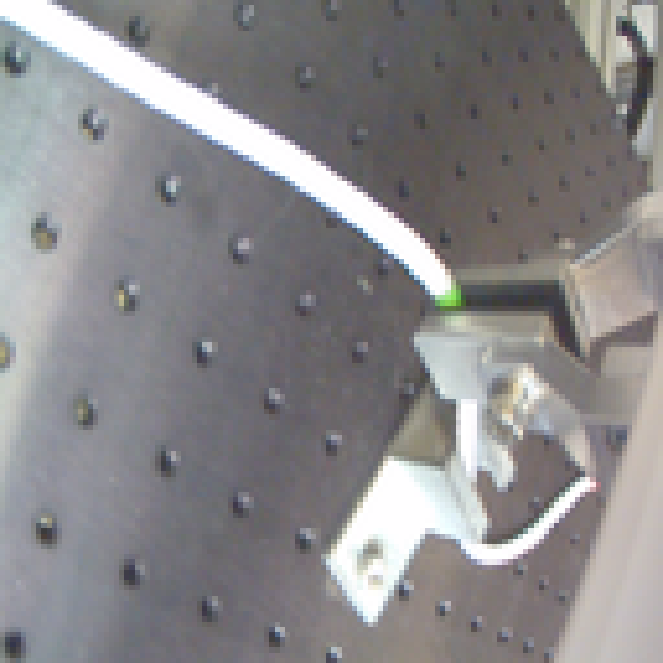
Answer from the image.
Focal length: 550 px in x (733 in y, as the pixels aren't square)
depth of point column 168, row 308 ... 142 millimeters
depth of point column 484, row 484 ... 220 millimeters
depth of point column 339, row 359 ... 175 millimeters
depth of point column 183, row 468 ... 143 millimeters
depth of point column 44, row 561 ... 119 millimeters
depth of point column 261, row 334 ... 159 millimeters
